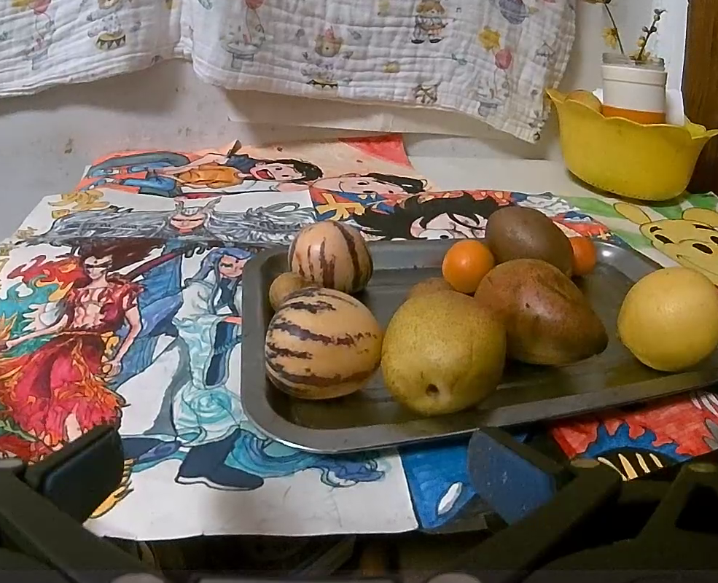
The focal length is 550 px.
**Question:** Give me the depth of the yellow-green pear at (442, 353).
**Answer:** About 210mm

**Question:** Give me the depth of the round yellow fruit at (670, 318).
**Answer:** About 246mm

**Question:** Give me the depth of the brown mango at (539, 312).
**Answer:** About 253mm

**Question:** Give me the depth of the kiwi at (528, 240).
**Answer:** About 335mm

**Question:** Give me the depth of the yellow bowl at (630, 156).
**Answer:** About 525mm

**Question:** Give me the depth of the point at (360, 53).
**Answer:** About 576mm

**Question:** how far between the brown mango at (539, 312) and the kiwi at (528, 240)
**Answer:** About 95mm

